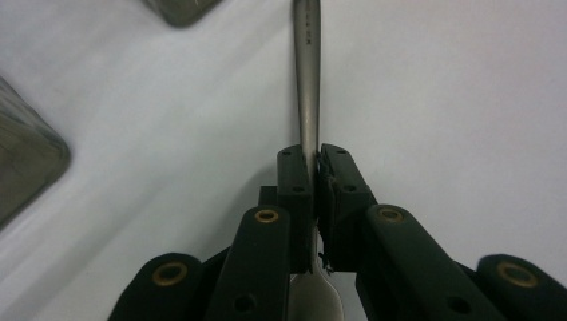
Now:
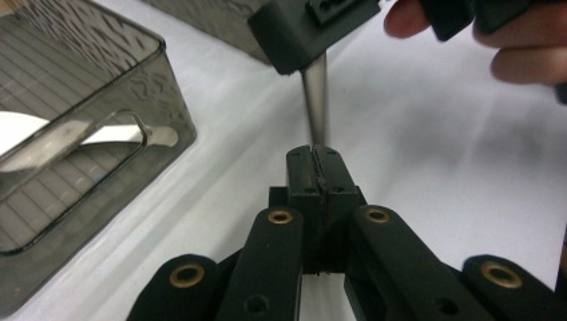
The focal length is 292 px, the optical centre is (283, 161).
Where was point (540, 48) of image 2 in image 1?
out of view
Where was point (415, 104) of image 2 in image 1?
out of view
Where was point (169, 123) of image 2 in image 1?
out of view
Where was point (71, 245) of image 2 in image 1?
out of view
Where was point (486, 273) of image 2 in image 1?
on the gripper
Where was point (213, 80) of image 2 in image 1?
out of view
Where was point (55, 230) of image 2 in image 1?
out of view
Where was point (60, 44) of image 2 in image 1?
out of view
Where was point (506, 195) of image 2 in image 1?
out of view
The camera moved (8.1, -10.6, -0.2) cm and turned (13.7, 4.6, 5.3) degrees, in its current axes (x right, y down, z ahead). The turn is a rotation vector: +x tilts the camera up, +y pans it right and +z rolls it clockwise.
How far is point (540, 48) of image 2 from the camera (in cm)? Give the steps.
In image 1: out of view, so can't triangulate
Estimated depth ~ 11.5 cm
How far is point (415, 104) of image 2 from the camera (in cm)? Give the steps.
In image 1: out of view, so can't triangulate
Estimated depth ~ 22.5 cm
